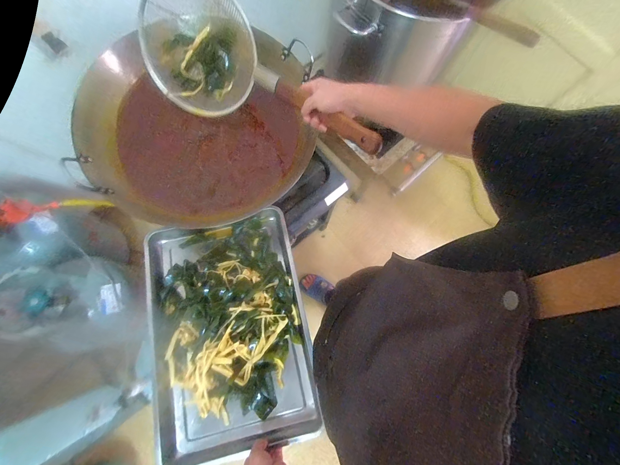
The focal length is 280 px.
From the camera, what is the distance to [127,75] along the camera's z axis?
2.301 ft

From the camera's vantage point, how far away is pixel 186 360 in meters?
0.714

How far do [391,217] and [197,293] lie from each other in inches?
47.92

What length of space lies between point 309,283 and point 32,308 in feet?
3.573

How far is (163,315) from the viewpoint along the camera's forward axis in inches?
29.67

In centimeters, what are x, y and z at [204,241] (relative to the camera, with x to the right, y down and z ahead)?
(-33.0, 2.9, 86.3)

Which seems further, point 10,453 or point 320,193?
point 320,193

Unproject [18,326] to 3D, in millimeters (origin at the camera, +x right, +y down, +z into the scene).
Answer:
(-784, 253, 745)

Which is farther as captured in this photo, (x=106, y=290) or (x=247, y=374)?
(x=106, y=290)

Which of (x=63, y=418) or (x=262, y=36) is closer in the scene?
(x=63, y=418)

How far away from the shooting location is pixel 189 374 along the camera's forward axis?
69.1 centimetres

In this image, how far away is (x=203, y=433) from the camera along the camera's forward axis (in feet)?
2.314

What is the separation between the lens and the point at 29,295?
0.768m

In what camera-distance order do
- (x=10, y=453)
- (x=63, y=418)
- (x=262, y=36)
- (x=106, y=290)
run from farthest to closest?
(x=106, y=290) → (x=262, y=36) → (x=63, y=418) → (x=10, y=453)

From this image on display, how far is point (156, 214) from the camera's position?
69.8cm

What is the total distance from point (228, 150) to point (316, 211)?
35.1 cm

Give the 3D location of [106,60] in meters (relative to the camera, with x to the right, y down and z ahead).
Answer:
(-0.494, -0.418, 0.672)

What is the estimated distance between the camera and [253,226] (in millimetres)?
882

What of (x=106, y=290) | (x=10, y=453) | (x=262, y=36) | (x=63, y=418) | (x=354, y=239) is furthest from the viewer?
(x=354, y=239)

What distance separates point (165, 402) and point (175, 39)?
937mm

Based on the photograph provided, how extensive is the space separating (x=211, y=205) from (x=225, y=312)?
29.0cm

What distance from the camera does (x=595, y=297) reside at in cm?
16.9

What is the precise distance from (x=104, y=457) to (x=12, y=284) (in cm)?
91.8
